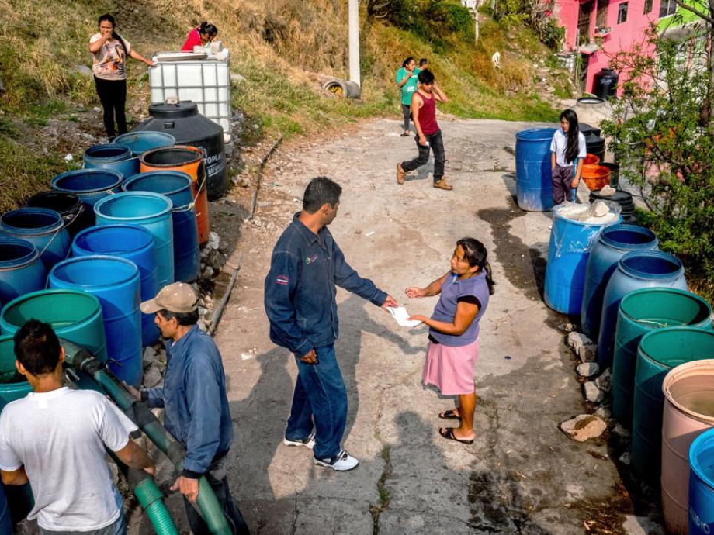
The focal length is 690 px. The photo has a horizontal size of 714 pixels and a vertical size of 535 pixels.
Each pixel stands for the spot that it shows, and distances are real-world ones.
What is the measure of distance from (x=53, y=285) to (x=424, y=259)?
4384 millimetres

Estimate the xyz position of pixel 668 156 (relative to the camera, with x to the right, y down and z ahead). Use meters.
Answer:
(3.29, -1.17, 7.26)

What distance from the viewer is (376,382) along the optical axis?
18.9ft

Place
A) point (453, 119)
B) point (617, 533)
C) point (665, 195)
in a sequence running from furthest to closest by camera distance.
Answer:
point (453, 119) > point (665, 195) > point (617, 533)

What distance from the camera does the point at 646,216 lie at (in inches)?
296

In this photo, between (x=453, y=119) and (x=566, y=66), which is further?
(x=566, y=66)

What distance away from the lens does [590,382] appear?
220 inches

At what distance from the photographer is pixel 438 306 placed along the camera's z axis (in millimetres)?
4780

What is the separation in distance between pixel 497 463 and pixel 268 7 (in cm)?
1676

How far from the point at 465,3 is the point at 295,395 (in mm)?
29058

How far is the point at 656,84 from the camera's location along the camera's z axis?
7310 mm

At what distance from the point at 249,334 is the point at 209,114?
454 cm

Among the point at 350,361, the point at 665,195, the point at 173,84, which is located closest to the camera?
the point at 350,361

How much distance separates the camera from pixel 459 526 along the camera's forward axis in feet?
13.8

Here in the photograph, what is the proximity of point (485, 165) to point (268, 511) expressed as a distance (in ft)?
27.4

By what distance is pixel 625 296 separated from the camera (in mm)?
5180

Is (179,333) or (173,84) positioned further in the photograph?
(173,84)

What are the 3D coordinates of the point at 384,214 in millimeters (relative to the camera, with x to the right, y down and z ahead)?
(375, -724, 9361)

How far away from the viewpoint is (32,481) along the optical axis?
2.97 meters

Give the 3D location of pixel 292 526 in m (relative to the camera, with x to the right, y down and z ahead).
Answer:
(-0.40, 1.59, 4.20)

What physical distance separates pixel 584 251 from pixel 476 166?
514 cm

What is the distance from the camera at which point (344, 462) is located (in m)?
4.66

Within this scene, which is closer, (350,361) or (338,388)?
(338,388)
